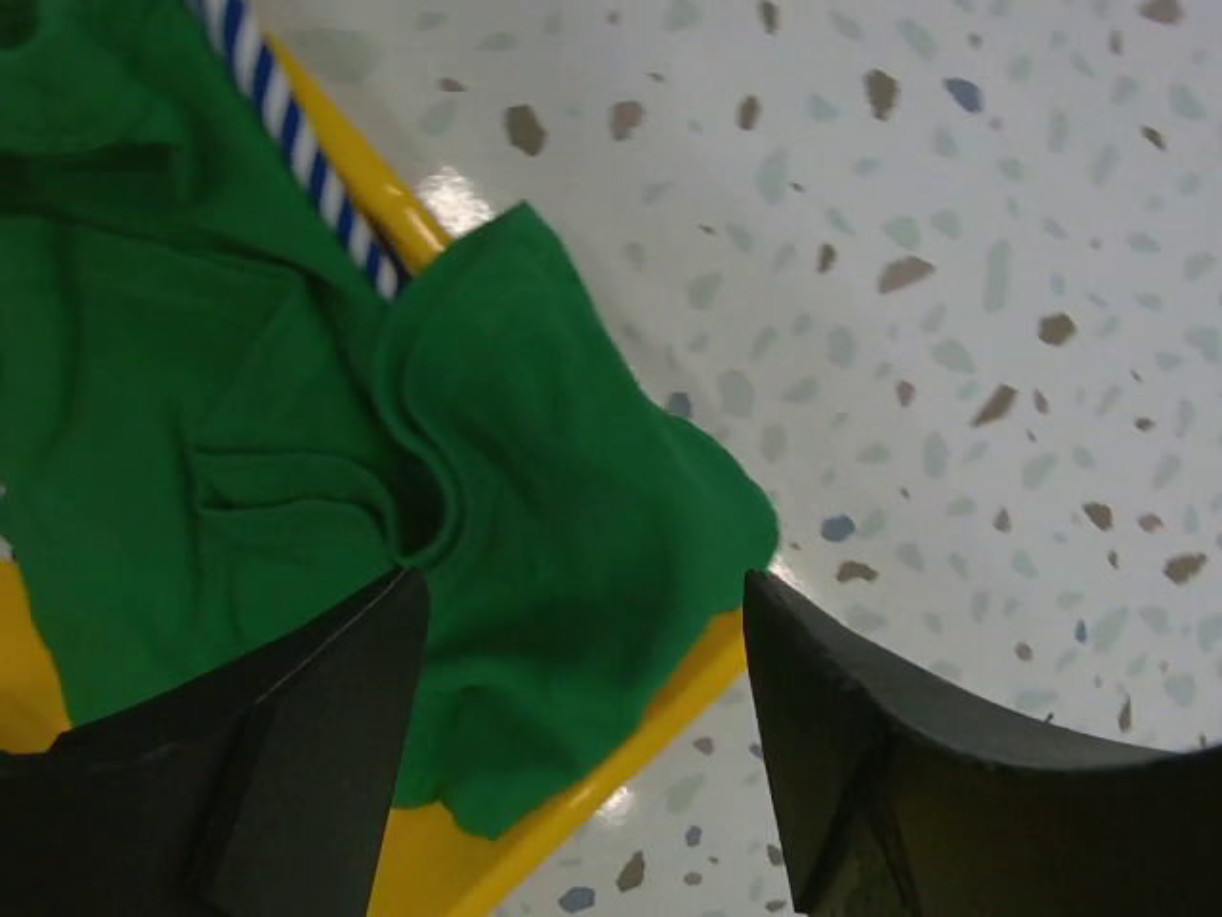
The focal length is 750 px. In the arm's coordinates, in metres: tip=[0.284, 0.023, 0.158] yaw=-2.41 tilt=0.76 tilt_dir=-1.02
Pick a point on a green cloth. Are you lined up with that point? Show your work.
Green cloth: pixel (239, 434)
Where the gripper would land if lowered vertically: (541, 507)
Offset right in the picture ~ -0.094 m
Offset up in the picture ~ 0.024 m
Picture right, in the arm's axes = (cos(yaw), sin(yaw)) = (cos(-2.41), sin(-2.41)) = (-0.744, -0.668)
Picture up, in the arm's axes = (-sin(yaw), cos(yaw)) = (0.668, -0.744)
Move = offset right * picture right + offset up * picture up = -0.094 * (-0.744, -0.668) + 0.024 * (0.668, -0.744) = (0.086, 0.045) m
Goal = tip + move = (0.284, 0.023) + (0.086, 0.045) = (0.370, 0.068) m
Distance to move = sqrt(0.086**2 + 0.045**2) = 0.097 m
Lined up (within 0.02 m)? 0.097 >= 0.02, so no
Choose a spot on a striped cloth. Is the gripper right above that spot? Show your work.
Striped cloth: pixel (312, 176)
Where the gripper would land if lowered vertically: (541, 507)
Offset right in the picture ~ -0.065 m
Offset up in the picture ~ 0.096 m
Picture right, in the arm's axes = (cos(yaw), sin(yaw)) = (cos(-2.41), sin(-2.41)) = (-0.744, -0.668)
Picture up, in the arm's axes = (-sin(yaw), cos(yaw)) = (0.668, -0.744)
Move = offset right * picture right + offset up * picture up = -0.065 * (-0.744, -0.668) + 0.096 * (0.668, -0.744) = (0.112, -0.028) m
Goal = tip + move = (0.284, 0.023) + (0.112, -0.028) = (0.396, -0.005) m
Distance to move = sqrt(0.112**2 + (-0.028)**2) = 0.115 m
Lined up (within 0.02 m)? 0.115 >= 0.02, so no
